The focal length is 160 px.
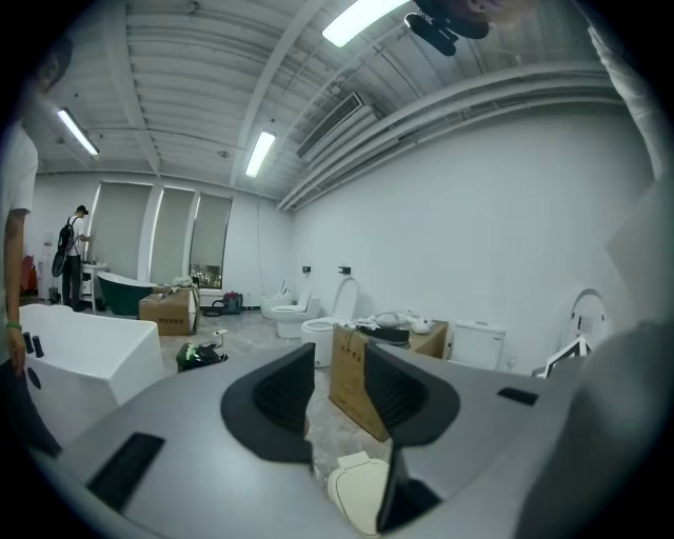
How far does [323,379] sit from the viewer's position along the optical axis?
1.301 meters

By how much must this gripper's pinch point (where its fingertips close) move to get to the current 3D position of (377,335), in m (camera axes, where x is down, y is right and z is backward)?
(0.362, 0.227, -0.822)

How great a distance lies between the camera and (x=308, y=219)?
3178 millimetres

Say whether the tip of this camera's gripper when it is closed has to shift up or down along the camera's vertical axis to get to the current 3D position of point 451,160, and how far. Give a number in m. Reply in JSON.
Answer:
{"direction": "up", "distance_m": 1.102}

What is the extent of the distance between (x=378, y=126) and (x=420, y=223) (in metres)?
1.080

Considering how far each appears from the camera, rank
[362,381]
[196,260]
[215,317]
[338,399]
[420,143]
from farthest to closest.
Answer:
1. [196,260]
2. [215,317]
3. [420,143]
4. [338,399]
5. [362,381]

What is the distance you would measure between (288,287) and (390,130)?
3064mm

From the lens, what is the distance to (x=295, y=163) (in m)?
2.403

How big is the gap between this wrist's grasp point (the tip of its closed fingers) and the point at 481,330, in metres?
1.227

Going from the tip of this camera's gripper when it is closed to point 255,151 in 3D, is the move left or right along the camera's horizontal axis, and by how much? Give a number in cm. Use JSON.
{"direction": "left", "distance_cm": 111.2}

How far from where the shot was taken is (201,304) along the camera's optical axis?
103.84 inches

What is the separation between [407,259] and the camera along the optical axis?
5.100 ft

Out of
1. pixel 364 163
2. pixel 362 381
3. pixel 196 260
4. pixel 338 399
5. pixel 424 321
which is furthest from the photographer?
pixel 196 260

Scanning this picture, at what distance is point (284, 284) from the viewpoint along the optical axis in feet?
10.056

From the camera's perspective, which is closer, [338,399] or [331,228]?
[338,399]

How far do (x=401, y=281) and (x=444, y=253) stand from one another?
510 mm

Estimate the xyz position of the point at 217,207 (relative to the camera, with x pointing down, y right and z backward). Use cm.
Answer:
(-132.8, -267.0, -286.8)

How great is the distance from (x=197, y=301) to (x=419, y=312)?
271.0cm

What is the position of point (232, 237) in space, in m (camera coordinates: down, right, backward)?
(-0.672, -2.314, -3.032)

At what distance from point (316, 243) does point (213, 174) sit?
2621 millimetres

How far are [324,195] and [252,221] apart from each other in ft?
5.887

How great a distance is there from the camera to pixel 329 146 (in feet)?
5.824

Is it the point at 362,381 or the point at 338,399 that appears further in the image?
the point at 338,399

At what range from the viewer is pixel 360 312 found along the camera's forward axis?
1.976 metres

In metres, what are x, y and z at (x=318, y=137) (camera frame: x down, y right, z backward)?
(-1.587, -0.254, -1.600)

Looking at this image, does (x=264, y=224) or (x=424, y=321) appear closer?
(x=424, y=321)

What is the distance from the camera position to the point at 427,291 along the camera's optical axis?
137.5 cm
